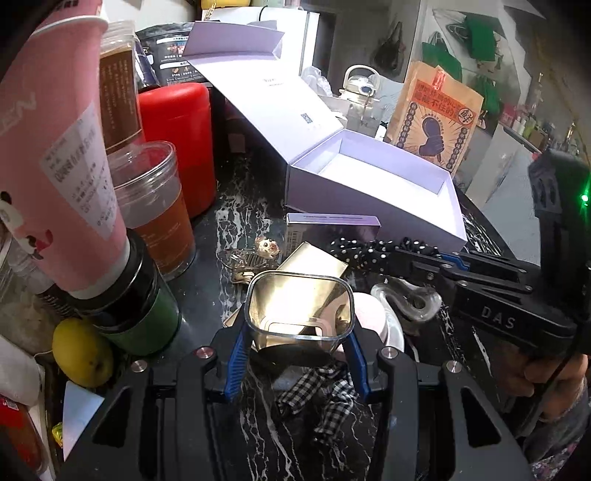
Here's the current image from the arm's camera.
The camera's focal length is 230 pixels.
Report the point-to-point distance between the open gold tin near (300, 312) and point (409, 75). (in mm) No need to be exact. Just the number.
435

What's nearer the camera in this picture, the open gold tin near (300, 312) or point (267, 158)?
open gold tin near (300, 312)

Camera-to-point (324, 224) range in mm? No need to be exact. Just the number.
194

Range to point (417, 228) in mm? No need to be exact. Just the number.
208

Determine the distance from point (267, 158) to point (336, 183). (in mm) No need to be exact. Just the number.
203

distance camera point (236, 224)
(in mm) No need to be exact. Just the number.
263

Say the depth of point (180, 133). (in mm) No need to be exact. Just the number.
201

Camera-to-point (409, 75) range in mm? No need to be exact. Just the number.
279

